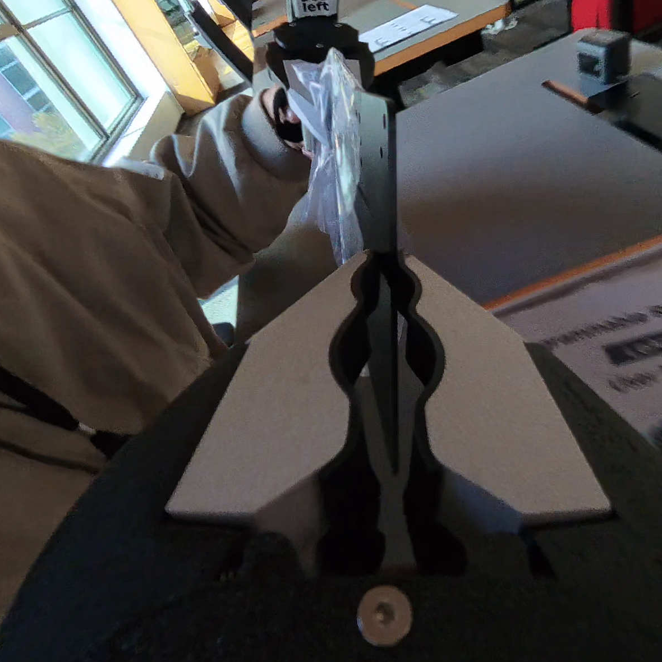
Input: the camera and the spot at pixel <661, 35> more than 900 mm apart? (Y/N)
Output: Y
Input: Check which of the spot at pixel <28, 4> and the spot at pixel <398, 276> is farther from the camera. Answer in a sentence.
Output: In this photo, of the spot at pixel <28, 4> and the spot at pixel <398, 276>, the more distant one is the spot at pixel <28, 4>.
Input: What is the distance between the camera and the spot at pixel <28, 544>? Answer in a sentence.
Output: From the viewpoint of this photo, the spot at pixel <28, 544> is 323 mm away.
